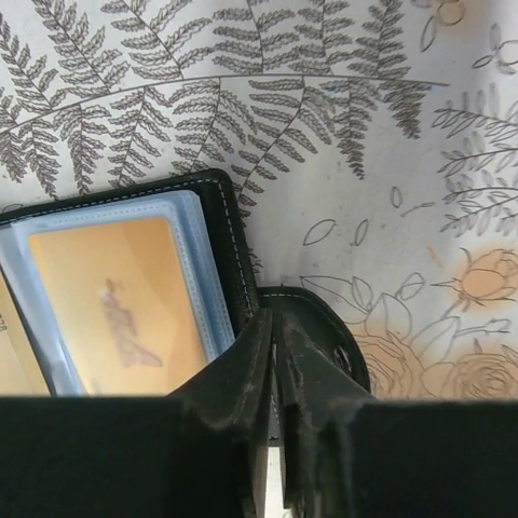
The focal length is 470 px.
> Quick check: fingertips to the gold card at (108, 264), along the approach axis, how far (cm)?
1.4 cm.
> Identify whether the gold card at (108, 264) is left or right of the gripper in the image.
Left.
